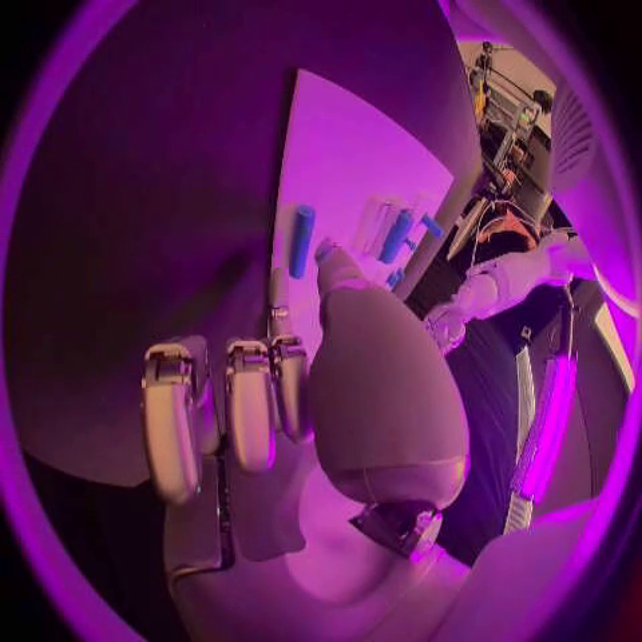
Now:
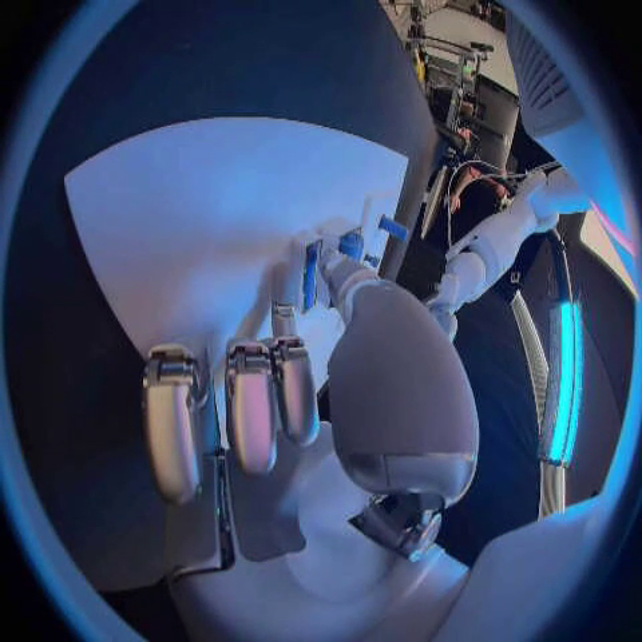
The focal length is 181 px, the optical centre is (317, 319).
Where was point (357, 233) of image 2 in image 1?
[410, 213]
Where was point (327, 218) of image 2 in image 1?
[392, 193]
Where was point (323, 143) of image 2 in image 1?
[405, 142]
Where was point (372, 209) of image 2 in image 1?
[419, 204]
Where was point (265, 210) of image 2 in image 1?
[367, 167]
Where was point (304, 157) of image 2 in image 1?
[394, 146]
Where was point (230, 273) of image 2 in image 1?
[338, 194]
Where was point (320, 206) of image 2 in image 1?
[392, 183]
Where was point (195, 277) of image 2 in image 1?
[323, 182]
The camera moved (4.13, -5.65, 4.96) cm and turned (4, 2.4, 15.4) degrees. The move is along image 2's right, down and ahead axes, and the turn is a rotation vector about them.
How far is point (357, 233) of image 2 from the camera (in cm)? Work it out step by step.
Match in image 1: (410, 213)
Lens distortion: too large to triangulate
Depth by eye ≈ 16.0 cm
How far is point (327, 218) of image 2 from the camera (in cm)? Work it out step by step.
Match in image 1: (392, 193)
Lens distortion: too large to triangulate
Depth by eye ≈ 15.1 cm
